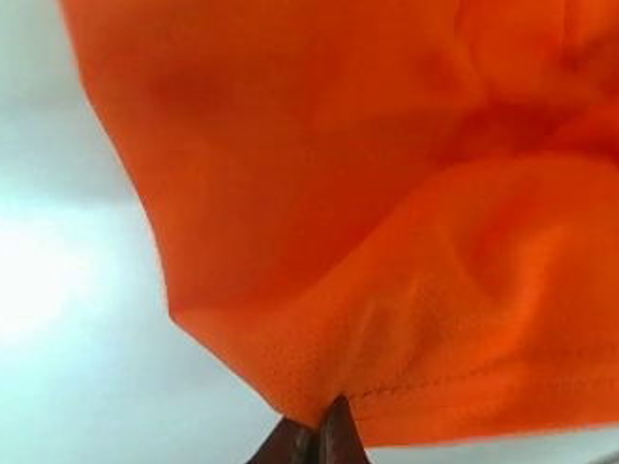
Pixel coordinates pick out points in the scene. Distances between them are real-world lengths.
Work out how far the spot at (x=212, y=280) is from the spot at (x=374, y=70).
Approximately 3.2 in

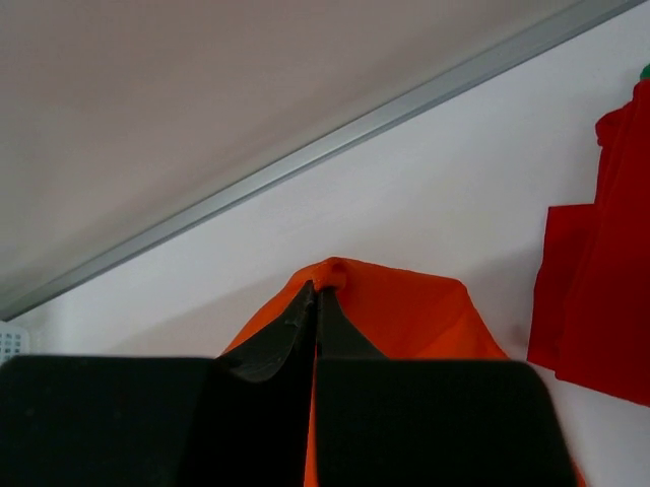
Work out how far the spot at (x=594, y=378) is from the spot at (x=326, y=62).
Approximately 11.9 in

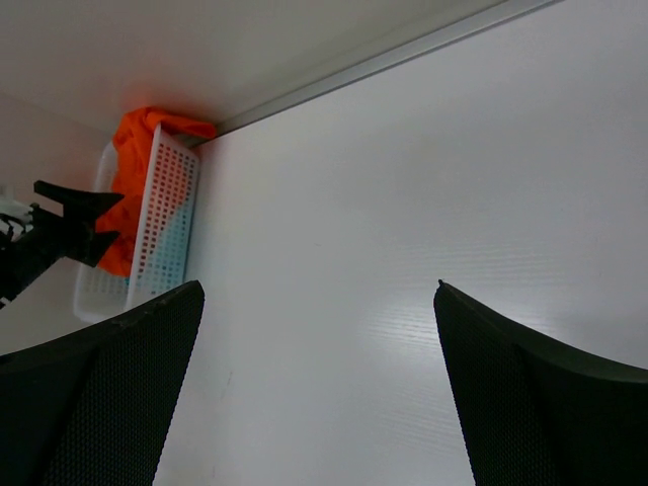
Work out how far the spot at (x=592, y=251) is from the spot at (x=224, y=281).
Approximately 19.2 in

